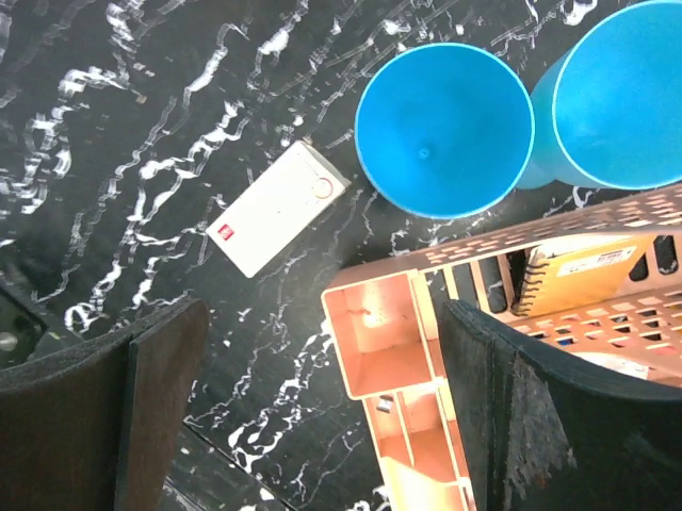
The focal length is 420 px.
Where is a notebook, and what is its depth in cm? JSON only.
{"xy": [579, 270], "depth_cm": 29.7}
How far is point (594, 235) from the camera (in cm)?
25.5
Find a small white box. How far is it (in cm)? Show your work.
Pixel: (302, 183)
Opposite edges: (226, 253), (326, 160)
Size in pixels = sqrt((326 - 226)^2 + (253 - 160)^2) = 137 px
True size ≈ 11.4 cm
Distance = focal length * true size / size in pixels = 420 * 11.4 / 137 = 34.9 cm
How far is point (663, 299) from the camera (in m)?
0.33
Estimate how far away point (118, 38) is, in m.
0.37
